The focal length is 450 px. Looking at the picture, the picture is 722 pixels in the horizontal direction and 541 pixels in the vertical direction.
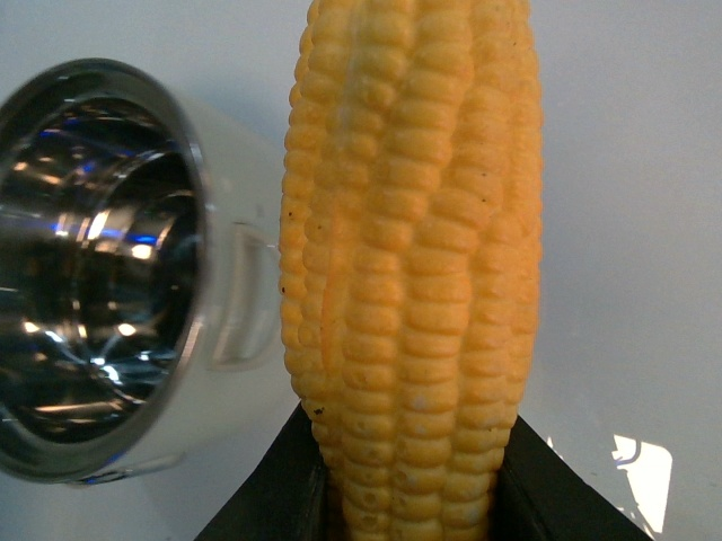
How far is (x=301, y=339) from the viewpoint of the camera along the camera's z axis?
2.80 inches

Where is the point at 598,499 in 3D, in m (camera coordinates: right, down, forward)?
(0.033, 0.031, 0.062)

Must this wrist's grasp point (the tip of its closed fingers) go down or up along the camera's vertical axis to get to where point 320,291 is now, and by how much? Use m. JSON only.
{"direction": "up", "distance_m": 0.020}

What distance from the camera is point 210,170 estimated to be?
0.21 meters

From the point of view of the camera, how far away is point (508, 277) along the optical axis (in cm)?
6.7

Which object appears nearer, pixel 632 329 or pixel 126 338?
pixel 632 329

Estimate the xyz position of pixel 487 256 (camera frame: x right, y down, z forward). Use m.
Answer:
(0.019, -0.003, 0.066)

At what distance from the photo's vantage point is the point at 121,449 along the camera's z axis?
0.22 meters

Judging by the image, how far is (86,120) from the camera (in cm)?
28.9

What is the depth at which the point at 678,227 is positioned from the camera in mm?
262

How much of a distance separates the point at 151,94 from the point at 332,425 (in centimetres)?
22.4

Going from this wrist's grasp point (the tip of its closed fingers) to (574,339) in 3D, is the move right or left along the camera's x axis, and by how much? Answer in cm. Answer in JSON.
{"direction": "right", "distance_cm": 12.3}

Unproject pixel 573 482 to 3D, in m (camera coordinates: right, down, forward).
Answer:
(0.031, 0.030, 0.064)

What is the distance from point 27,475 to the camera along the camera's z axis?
252 mm

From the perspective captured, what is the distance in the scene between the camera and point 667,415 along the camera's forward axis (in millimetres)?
252

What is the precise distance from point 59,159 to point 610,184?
37.2 cm

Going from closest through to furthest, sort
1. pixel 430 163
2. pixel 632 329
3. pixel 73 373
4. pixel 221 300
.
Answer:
pixel 430 163 → pixel 221 300 → pixel 632 329 → pixel 73 373

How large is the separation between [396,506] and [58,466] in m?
0.26

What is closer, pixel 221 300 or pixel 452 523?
pixel 452 523

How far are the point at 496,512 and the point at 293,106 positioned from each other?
73 mm

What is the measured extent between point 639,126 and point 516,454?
0.936ft

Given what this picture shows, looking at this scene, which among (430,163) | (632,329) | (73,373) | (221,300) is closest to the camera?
(430,163)

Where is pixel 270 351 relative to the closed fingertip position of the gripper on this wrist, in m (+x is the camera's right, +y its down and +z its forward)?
(-0.056, 0.017, 0.136)

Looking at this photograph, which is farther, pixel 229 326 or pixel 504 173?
pixel 229 326

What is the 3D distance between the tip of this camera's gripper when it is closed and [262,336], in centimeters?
13.7

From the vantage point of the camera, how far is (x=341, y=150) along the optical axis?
69mm

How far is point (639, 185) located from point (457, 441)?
271mm
